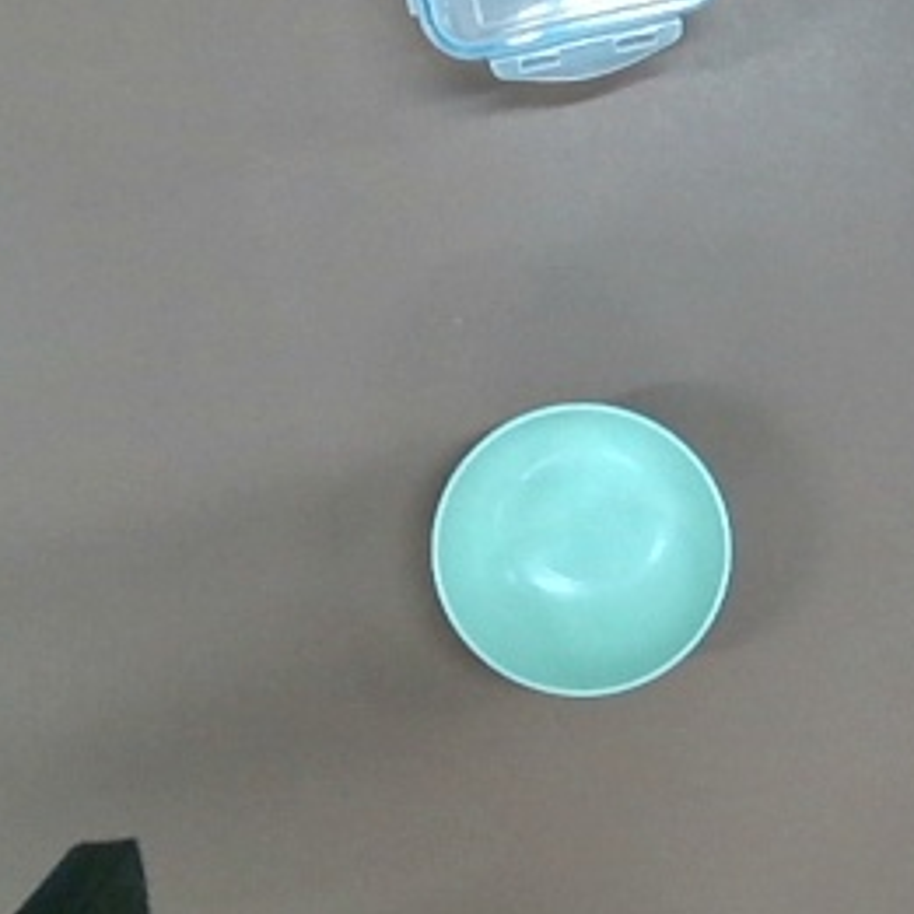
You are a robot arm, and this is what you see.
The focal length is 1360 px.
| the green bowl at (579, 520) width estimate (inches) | 5 |
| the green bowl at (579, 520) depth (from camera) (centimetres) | 64 |
